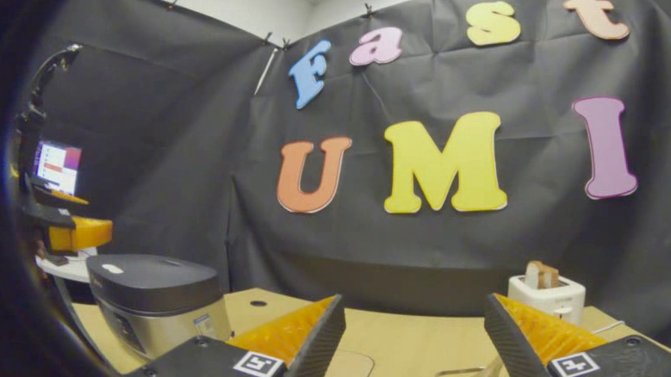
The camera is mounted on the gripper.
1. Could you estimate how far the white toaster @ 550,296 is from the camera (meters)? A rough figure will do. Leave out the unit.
0.4
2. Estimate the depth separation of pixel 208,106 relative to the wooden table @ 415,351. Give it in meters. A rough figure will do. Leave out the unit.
0.8
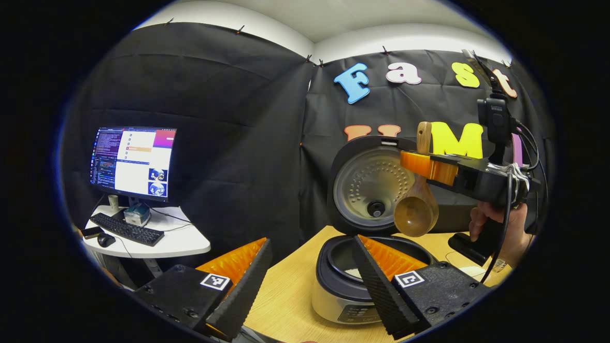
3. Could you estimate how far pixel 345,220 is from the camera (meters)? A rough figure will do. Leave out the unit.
0.3
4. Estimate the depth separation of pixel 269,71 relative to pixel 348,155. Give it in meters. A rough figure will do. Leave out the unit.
0.5
